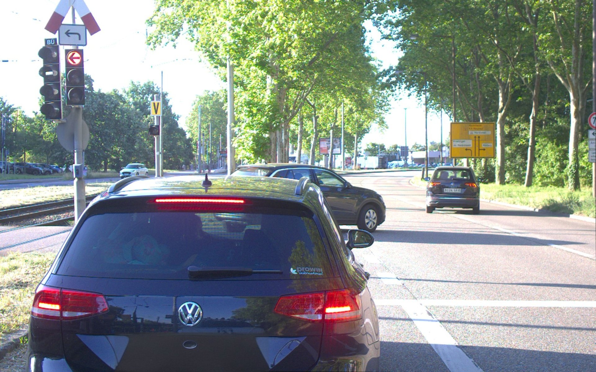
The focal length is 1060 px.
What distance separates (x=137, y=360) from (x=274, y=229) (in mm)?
859

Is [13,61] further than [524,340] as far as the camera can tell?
Yes

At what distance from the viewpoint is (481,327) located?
10143 millimetres

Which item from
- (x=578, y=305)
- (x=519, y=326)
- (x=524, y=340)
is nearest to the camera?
(x=524, y=340)

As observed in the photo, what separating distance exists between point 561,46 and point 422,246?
33.5m

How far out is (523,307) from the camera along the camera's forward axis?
38.4ft

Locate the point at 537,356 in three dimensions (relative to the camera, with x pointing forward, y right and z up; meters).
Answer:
(8.77, 1.99, -1.43)

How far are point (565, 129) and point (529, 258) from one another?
58.9 m

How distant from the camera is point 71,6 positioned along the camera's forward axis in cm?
1542

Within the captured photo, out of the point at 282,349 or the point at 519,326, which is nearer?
the point at 282,349

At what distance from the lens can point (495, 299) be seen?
40.5ft

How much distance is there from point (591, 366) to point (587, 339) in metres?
1.36

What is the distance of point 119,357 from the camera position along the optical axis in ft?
15.6

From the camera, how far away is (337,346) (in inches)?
186

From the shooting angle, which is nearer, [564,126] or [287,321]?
[287,321]

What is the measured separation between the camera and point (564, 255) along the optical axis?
1881cm

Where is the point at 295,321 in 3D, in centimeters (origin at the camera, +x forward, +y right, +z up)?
(475, 0, -62)

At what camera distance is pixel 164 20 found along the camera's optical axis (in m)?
63.5

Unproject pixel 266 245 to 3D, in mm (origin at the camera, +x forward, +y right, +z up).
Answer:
(4869, -134, -288)

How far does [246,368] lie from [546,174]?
7068 cm

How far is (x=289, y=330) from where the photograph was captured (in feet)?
15.6

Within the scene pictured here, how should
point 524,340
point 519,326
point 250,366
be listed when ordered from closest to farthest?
point 250,366, point 524,340, point 519,326

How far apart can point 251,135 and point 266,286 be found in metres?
36.7
